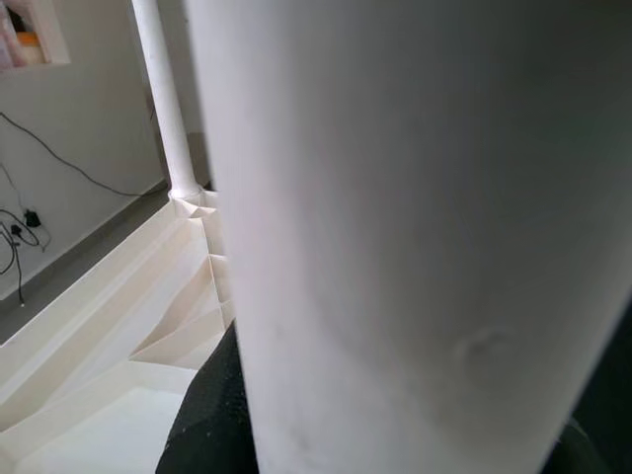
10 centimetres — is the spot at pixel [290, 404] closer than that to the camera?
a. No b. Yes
b.
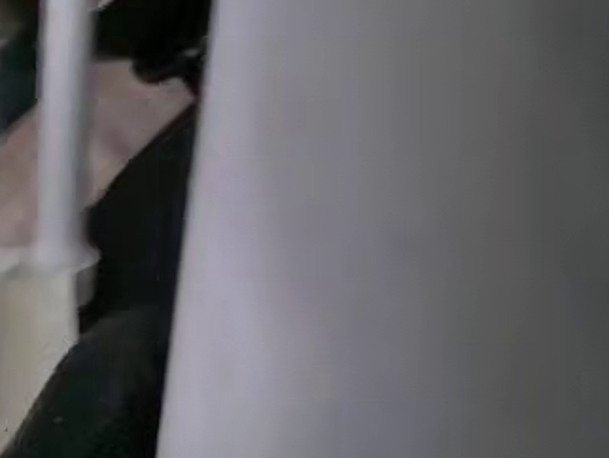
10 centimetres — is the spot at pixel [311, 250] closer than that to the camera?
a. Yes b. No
a.
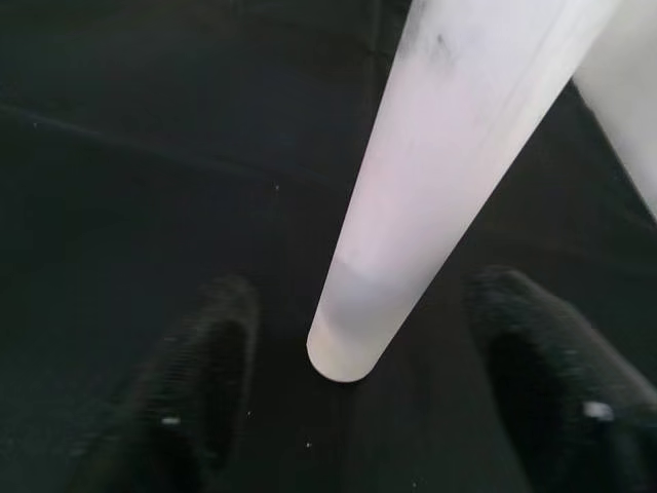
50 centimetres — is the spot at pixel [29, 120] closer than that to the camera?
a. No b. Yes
b.
